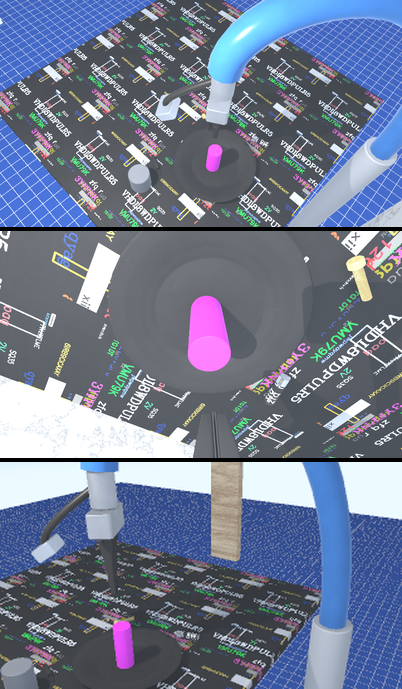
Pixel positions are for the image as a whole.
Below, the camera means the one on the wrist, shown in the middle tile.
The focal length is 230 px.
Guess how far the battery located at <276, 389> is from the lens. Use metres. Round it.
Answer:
0.31 metres, roughly.
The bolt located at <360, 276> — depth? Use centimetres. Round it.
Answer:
23 centimetres or so.
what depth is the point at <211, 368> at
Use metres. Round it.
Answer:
0.19 metres.
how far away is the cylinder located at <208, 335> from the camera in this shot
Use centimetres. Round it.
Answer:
About 17 centimetres.
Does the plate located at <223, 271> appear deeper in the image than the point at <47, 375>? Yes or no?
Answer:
No
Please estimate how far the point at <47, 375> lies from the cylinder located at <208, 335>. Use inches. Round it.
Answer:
Close to 10 inches.
